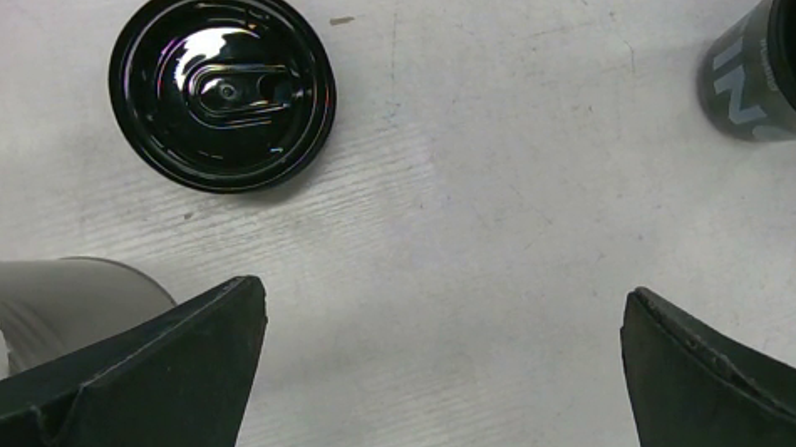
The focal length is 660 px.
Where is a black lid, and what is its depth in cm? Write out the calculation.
Pixel: (222, 84)
Opposite edges: (116, 116), (325, 56)
Size in the image = √((325 − 116)² + (116 − 56)²) = 217 px
Physical size ≈ 8.8 cm
Depth = focal length × physical size / size in the image = 660 × 8.8 / 217 = 26.8 cm
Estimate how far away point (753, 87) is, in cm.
30.5
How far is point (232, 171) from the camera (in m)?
0.281
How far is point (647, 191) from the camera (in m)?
0.356
